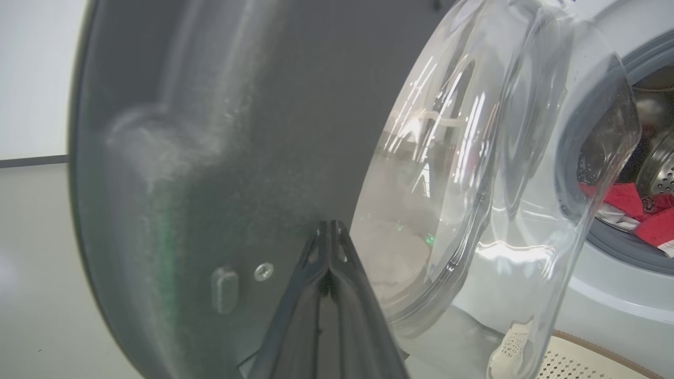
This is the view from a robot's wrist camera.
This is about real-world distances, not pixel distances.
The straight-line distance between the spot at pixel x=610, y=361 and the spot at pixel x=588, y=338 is 5 cm.
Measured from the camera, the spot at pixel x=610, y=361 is 41 cm away.
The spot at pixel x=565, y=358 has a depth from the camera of 44 cm.
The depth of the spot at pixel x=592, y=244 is 40 cm.
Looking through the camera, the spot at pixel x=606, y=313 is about 41 cm away.
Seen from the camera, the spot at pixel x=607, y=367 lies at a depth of 41 cm.
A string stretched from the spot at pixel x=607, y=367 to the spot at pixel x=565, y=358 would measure 6 cm.
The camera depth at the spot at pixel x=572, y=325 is 45 cm.
